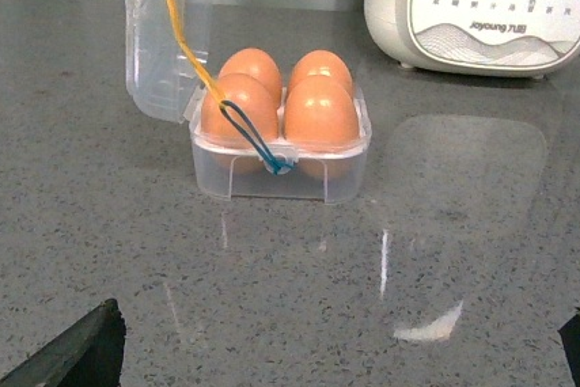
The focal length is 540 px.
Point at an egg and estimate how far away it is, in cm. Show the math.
Position in the image: (256, 63)
Edge pixels: (230, 58), (282, 84)
Apparent size = √((282 − 230)² + (84 − 58)²) = 58 px
True size ≈ 3.4 cm
Depth = focal length × true size / apparent size = 540 × 3.4 / 58 = 31.7 cm
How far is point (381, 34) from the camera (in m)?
0.497
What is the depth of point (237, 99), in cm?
28.0
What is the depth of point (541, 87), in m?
0.488
